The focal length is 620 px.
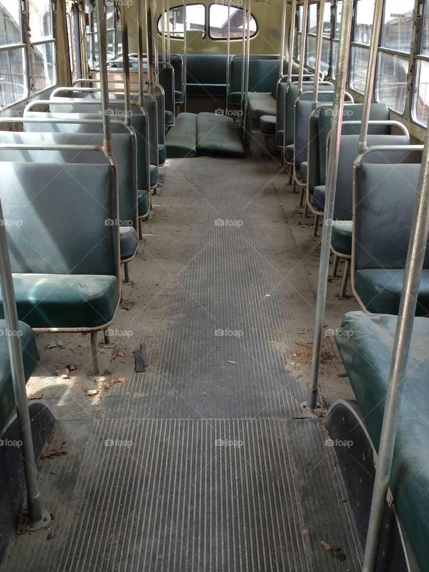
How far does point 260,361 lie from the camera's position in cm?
359

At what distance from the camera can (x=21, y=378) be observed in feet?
6.81

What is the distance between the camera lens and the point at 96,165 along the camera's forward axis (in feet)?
11.4

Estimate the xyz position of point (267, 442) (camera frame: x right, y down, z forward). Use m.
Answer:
(0.24, 0.72, 2.84)

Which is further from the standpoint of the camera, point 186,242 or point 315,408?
point 186,242

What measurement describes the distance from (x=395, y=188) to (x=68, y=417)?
2.22m

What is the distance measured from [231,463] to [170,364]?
3.14 ft

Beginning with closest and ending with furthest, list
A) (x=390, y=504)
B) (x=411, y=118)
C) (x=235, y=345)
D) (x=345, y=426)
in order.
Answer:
(x=390, y=504)
(x=345, y=426)
(x=235, y=345)
(x=411, y=118)

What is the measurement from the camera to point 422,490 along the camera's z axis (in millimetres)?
1719

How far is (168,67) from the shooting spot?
381 inches

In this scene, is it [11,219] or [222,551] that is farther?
[11,219]

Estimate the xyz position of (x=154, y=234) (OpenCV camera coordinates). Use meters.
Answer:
(-0.57, -0.49, 5.87)

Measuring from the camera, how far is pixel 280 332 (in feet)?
13.0

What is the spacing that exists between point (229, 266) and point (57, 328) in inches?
84.0

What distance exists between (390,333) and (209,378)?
1.14 m

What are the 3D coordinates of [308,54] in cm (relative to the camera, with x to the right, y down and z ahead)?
(160, -396, 1070)

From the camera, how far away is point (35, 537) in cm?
226

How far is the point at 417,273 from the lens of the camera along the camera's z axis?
58.4 inches

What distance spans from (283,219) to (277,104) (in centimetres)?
238

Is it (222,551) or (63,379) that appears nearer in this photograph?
(222,551)

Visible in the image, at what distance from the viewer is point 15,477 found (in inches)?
90.8

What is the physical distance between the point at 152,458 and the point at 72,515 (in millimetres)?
455

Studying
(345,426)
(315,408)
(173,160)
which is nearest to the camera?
(345,426)
